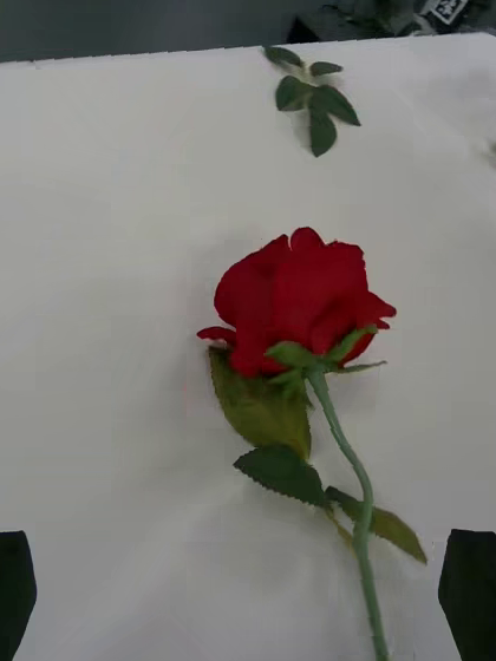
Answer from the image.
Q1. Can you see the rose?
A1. Yep

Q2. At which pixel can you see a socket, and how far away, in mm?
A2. I don't see the socket anywhere in the frame.

